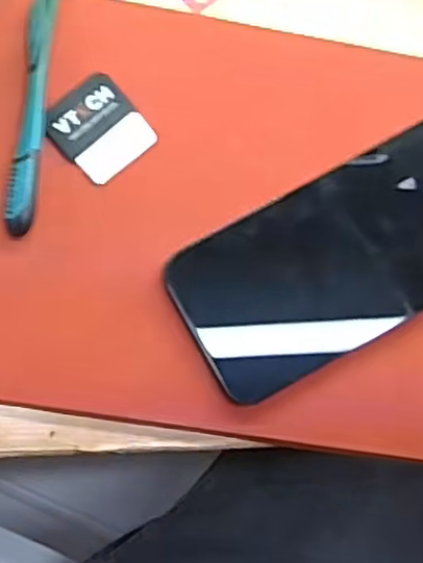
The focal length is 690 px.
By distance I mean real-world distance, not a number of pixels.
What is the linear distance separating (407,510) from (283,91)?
0.983ft

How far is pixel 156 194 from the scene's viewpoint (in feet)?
1.066

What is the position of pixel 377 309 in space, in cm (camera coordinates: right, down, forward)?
(7.3, 1.4, 32.4)

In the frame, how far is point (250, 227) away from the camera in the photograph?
32.1cm

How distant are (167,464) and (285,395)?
70.0cm

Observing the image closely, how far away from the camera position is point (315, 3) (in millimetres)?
372

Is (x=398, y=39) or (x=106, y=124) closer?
(x=106, y=124)

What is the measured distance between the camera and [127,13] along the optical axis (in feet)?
1.128

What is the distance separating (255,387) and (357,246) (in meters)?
0.078

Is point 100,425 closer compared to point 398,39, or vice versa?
point 100,425

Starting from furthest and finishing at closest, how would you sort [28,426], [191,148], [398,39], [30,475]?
[30,475], [398,39], [191,148], [28,426]

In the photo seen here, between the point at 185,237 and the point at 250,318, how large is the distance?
47mm

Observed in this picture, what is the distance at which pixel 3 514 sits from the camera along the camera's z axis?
36.61 inches

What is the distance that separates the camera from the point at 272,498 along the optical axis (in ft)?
1.566

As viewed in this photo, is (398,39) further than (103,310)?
Yes

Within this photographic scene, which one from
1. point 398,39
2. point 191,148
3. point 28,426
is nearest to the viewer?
point 28,426

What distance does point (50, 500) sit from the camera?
3.116 feet

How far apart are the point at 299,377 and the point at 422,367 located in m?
0.062

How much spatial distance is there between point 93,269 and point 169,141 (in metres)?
0.071

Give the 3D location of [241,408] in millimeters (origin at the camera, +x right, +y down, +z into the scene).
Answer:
(13, 57, 312)

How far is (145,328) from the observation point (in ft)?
0.999

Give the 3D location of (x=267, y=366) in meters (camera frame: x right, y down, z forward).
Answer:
(0.024, 0.039, 0.313)

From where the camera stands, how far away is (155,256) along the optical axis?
0.315 meters
